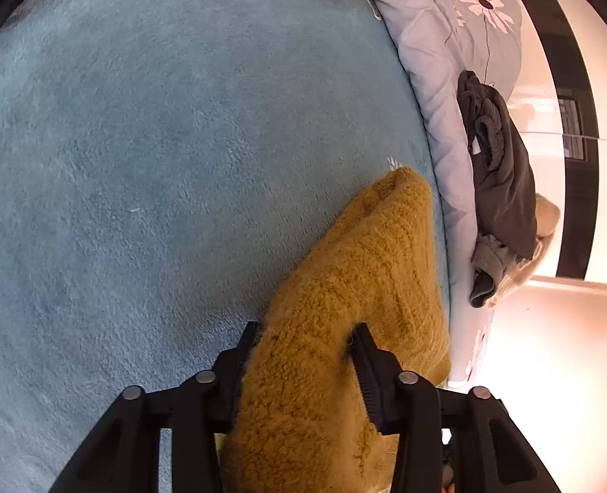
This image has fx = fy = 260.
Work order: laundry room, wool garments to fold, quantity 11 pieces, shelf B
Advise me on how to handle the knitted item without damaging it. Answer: Grip a thick fold of it gently and lift slowly so the knit doesn't snag or stretch.
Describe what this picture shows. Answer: A black two-jawed gripper holds a fuzzy mustard-yellow knit over a plush blue bed cover, with a pale flowered quilt and a pile of dark clothing near the edge of the bed.
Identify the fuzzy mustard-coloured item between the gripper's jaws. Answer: It is a soft knitted piece of fabric that looks like a sweater.
How far away from the viewer does the blue plush blanket at (154, 155) sit? In m, please. Answer: 0.083 meters.
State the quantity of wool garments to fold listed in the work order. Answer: The work order lists 11 pieces.
Work out how far pixel (292, 324) is from the camera's viewpoint. In m, please. Answer: 0.090 meters.
Estimate depth: pixel (385, 189). In m, please. Answer: 0.164 meters.
Let me know the depth of the spot at (444, 72). In m, please. Answer: 0.237 meters.
